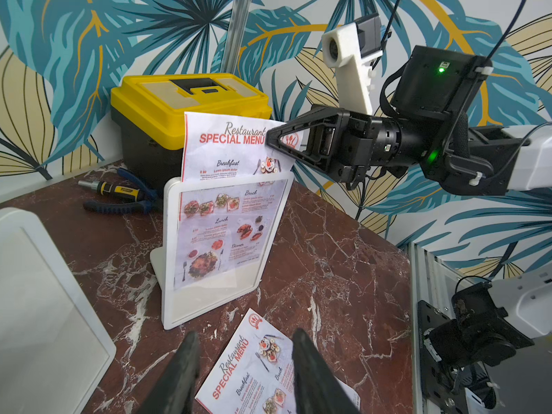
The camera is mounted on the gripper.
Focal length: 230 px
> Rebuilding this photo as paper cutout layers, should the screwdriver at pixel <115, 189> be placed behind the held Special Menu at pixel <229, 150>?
Yes
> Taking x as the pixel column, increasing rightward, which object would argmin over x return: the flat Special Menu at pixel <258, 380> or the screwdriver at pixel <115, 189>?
The screwdriver
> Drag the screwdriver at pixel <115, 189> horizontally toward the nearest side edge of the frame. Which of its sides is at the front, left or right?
Left
